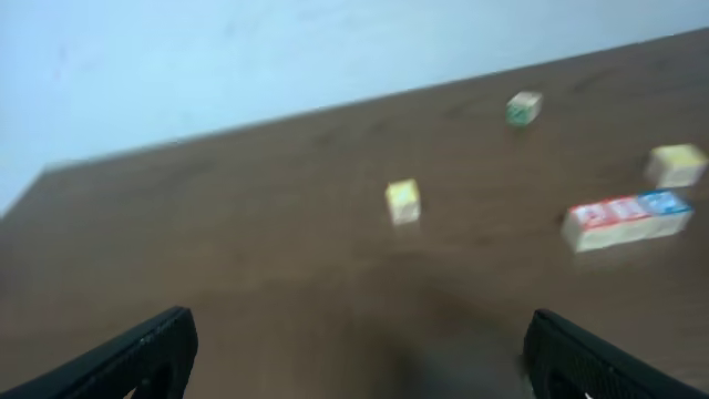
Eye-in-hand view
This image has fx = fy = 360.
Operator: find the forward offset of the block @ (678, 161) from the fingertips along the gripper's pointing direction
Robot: The approach-axis offset between the TCP and the block @ (678, 161) is 258 mm.
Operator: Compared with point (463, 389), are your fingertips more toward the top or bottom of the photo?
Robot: The fingertips are closer to the top edge than point (463, 389).
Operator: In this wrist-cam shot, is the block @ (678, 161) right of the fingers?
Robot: yes
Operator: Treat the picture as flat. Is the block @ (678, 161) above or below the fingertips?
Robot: In the picture, the block @ (678, 161) is above the fingertips.
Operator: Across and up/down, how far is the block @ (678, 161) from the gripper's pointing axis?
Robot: The in-plane displacement from the gripper axis to the block @ (678, 161) amounts to 313 mm to the right and 47 mm down.
